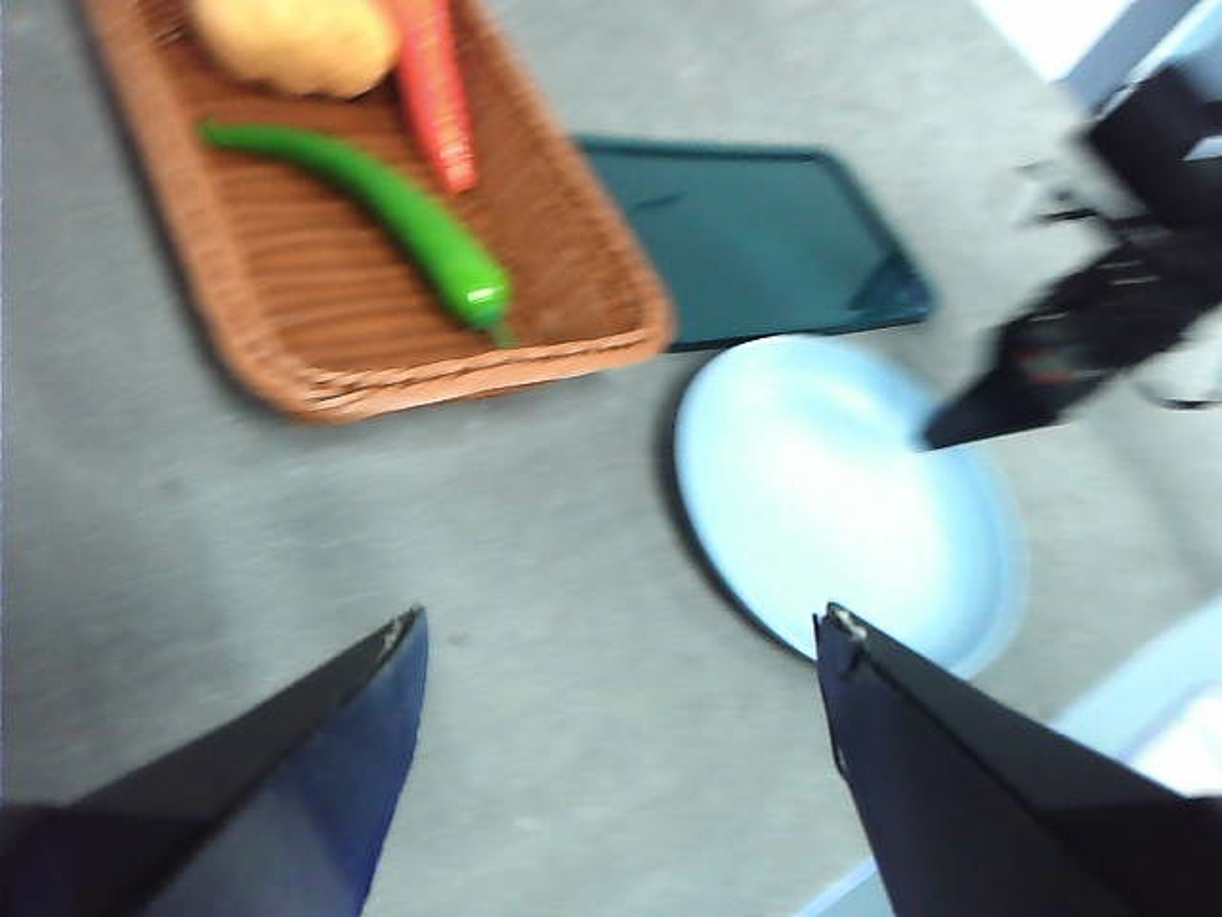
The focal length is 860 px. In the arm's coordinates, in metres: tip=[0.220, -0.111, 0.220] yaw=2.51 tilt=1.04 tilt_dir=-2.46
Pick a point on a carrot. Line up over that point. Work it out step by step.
Carrot: pixel (442, 107)
Spot straight below the gripper: (381, 886)
Offset right in the image ≈ -0.035 m (measured parallel to the ground, though from here the point appears right of the landing spot)
Offset up in the image ≈ 0.354 m
Image right, in the arm's axes = (cos(yaw), sin(yaw)) = (cos(2.51), sin(2.51)) = (-0.807, 0.590)
Image up, in the arm's axes = (-sin(yaw), cos(yaw)) = (-0.590, -0.807)
Move = offset right × image right + offset up × image up = -0.035 × (-0.807, 0.590) + 0.354 × (-0.590, -0.807) = (-0.181, -0.306) m
Target = tip + move = (0.220, -0.111) + (-0.181, -0.306) = (0.039, -0.417) m
Distance to move = √((-0.181)² + (-0.306)²) = 0.356 m
Lined up already (within 0.02 m)? 0.356 ≥ 0.02, so no
